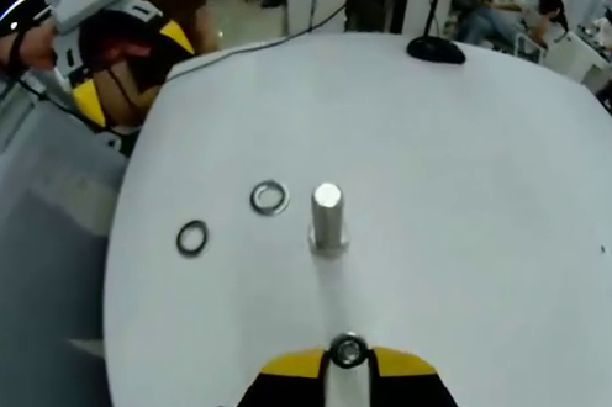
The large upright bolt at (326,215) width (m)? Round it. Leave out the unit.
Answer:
0.02
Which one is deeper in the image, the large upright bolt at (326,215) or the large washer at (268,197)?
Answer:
large washer
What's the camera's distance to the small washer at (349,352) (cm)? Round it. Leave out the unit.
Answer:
12
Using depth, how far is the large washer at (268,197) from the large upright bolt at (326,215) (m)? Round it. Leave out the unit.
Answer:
0.09
